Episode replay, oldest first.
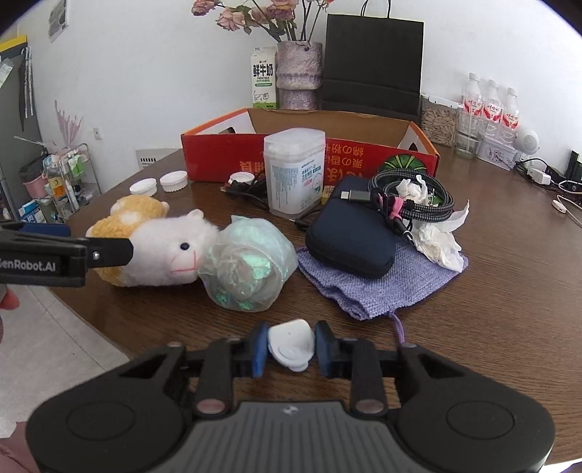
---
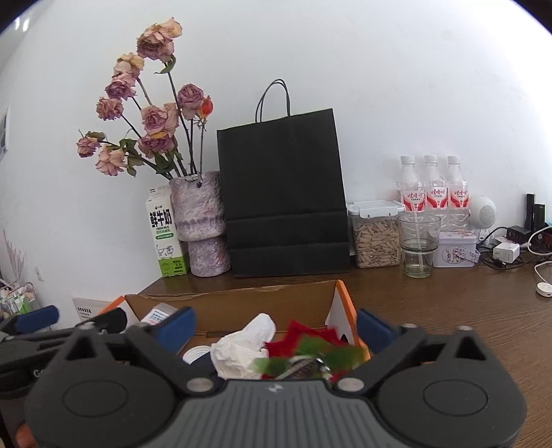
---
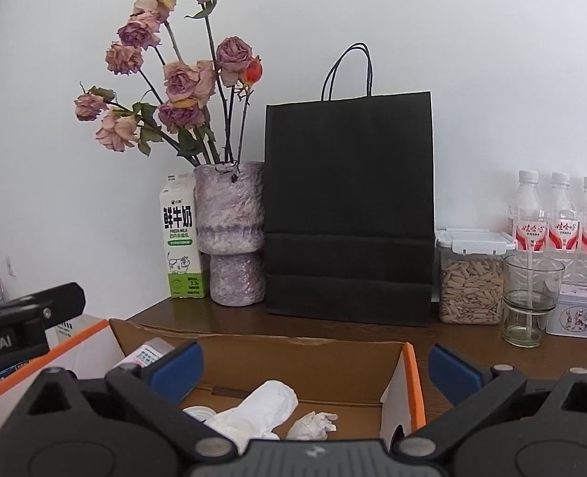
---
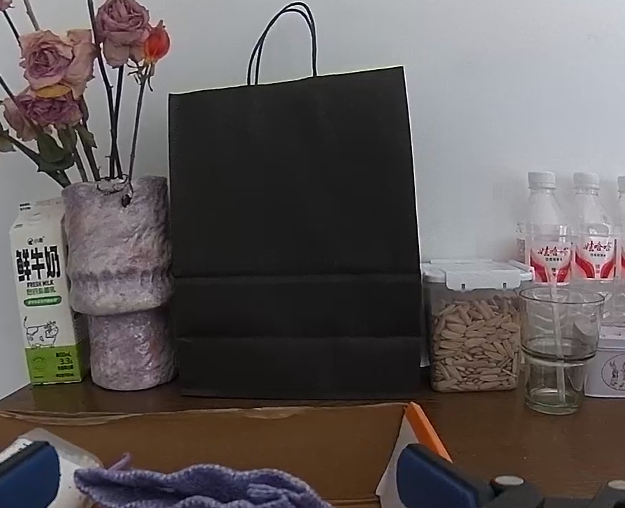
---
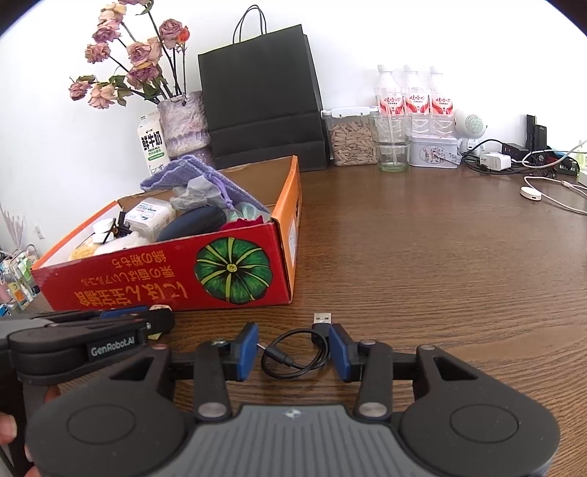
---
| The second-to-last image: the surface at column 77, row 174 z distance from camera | 58 cm |
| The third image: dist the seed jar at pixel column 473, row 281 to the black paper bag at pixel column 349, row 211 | 20 cm |
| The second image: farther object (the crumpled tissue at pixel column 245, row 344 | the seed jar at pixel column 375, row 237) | the seed jar |
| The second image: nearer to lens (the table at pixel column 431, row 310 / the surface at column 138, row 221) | the table at pixel column 431, row 310 |
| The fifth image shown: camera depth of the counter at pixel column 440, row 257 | 23 cm |
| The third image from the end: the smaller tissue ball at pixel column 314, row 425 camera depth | 25 cm |
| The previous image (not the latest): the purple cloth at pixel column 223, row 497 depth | 14 cm |
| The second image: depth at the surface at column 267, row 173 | 51 cm |
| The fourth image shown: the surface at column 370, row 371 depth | 52 cm |
